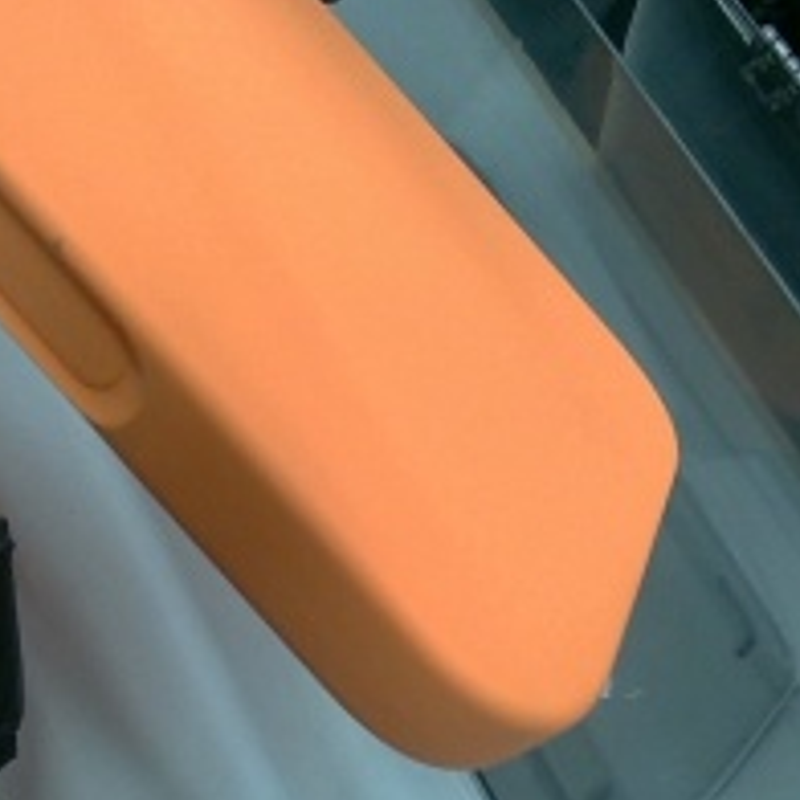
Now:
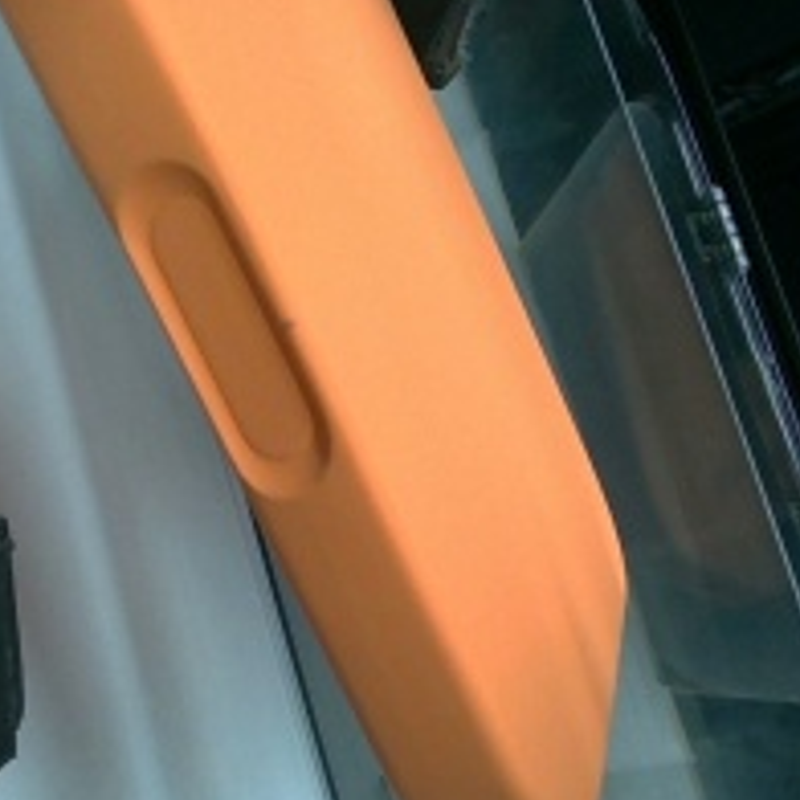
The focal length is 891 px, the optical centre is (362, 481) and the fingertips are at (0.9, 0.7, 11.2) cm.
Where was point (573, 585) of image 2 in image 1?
[571, 453]
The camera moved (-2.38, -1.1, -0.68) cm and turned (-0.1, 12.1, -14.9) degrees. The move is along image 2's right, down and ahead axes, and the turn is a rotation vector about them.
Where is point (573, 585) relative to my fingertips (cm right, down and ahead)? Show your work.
In image 1: (571, 453)
Lens distortion: small
With the camera's turn undone = (571, 453) rotated by (0.1, -12.1, 14.9) degrees = (382, 481)
Parallax in x = 382 - 573 = -191 px
Pixels from centre = 382 - 362 = 20 px
Depth = (focal length * move right - pixels from centre * move ahead) / parallax = (891 * (-2.38) - 20 * (-0.68)) / (-191) = (-2120.58 - (-13.6)) / (-191) = -2106.98 / (-191) = 11.0 cm
Right of the camera = (x - centre x) * depth / focal length = (573 - 362) * 11.0 / 891 = 2.6 cm
Down from the camera = (y - centre y) * depth / focal length = (585 - 481) * 11.0 / 891 = 1.3 cm
Offset = (right, down, depth) - fingertips = (2.6, 1.3, 11.0) - (0.9, 0.7, 11.2) = (1.7, 0.6, -0.2) cm
Between the fingers? yes
